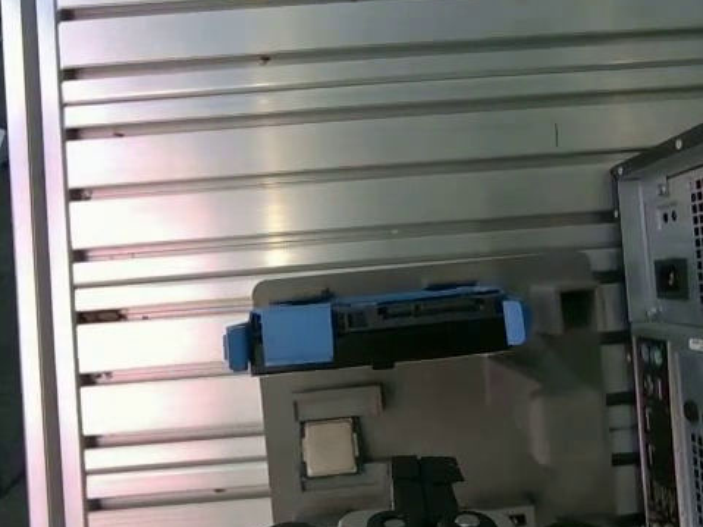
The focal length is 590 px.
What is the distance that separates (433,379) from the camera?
367 millimetres

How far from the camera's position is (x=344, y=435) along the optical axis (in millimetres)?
360

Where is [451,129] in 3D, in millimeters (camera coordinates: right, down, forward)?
(66, -88, 381)

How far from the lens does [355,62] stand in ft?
1.266

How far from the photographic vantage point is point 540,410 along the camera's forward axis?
1.202 feet

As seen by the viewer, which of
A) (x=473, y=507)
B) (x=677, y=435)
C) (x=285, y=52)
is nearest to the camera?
(x=677, y=435)

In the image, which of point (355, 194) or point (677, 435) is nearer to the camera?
point (677, 435)

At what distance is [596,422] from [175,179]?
0.315 metres

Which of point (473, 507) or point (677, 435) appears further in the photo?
point (473, 507)

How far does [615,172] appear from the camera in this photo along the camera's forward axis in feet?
1.198

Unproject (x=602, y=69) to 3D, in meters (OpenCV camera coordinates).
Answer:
(0.169, -0.130, 0.381)

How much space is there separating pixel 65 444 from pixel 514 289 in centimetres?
30.4

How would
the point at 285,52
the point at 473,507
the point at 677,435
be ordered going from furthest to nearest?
the point at 285,52 > the point at 473,507 > the point at 677,435

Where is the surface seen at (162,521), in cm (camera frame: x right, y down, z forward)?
(-12.1, 16.6, 37.8)

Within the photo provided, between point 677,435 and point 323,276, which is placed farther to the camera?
point 323,276

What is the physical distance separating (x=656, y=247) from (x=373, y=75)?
0.693ft

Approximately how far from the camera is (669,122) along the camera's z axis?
0.377 meters

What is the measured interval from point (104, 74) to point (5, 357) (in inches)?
41.43

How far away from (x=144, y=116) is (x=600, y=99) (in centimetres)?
30.4

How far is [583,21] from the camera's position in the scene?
38.1 centimetres

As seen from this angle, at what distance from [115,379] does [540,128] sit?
12.77 inches

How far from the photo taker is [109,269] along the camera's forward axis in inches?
15.18

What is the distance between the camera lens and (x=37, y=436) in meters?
0.381
